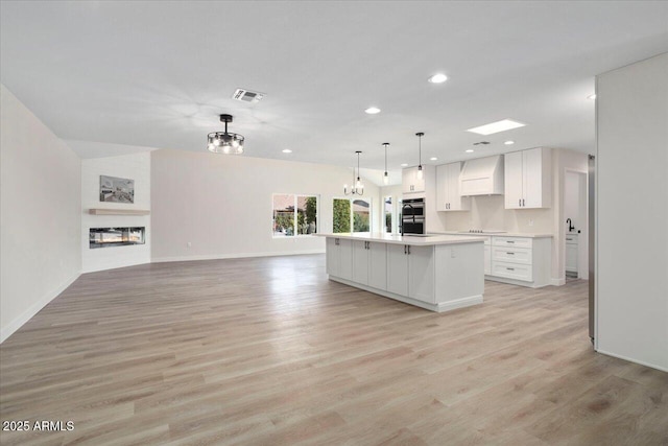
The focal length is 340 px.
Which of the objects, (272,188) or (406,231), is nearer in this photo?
(406,231)

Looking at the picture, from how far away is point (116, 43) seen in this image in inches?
97.1

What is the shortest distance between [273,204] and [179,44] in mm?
8487

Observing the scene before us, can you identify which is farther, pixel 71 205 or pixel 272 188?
pixel 272 188

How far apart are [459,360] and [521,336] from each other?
985 millimetres

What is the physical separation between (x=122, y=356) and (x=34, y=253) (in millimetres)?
2318

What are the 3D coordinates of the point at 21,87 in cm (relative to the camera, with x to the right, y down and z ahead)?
(-304, -132, 329)

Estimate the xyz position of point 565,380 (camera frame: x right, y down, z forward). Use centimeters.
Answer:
(167, 114, 245)

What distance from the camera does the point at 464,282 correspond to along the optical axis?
4500 millimetres

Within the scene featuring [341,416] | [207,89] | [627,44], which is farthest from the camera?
[207,89]

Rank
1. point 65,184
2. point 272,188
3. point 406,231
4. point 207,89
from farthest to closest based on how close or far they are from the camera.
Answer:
1. point 272,188
2. point 406,231
3. point 65,184
4. point 207,89

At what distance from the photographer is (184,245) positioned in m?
9.45

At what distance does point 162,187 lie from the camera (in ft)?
29.9

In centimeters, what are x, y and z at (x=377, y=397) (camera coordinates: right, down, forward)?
(28, 114, 222)

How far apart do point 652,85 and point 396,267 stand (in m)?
3.20

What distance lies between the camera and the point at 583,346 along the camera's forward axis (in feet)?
10.2

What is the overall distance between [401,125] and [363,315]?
2.58 m

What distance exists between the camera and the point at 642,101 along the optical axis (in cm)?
273

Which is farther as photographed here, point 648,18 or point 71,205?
point 71,205

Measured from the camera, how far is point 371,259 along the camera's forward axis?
533 cm

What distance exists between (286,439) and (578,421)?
168 centimetres

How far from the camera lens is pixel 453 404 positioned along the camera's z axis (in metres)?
2.14

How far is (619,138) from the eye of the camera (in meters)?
2.84
